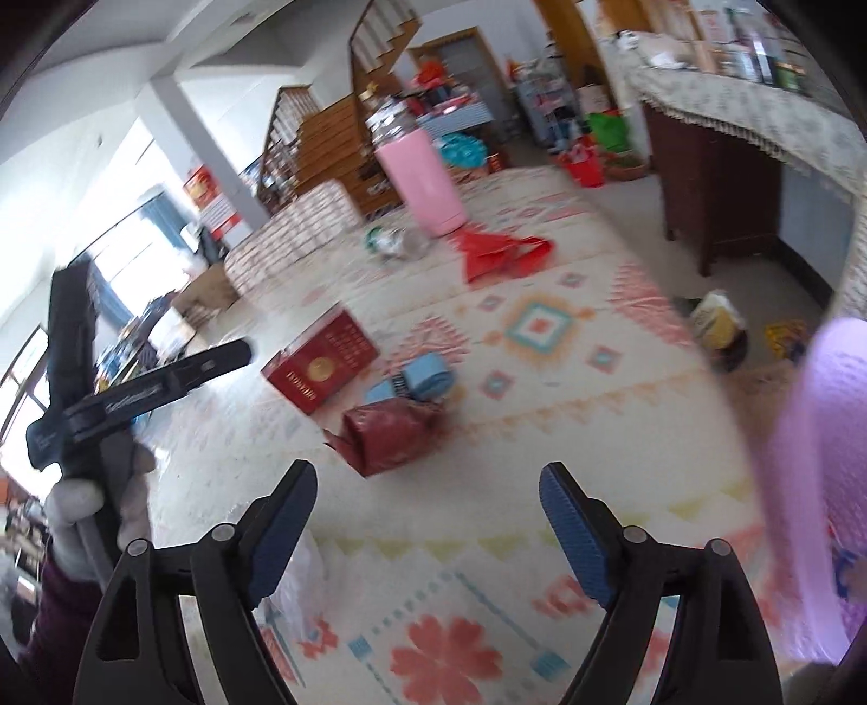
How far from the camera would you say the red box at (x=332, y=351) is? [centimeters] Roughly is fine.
27 cm
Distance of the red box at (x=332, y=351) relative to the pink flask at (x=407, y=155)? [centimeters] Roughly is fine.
25 cm
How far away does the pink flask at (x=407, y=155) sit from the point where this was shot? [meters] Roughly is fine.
0.33 m
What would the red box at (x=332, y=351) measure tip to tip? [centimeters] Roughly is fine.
9 cm
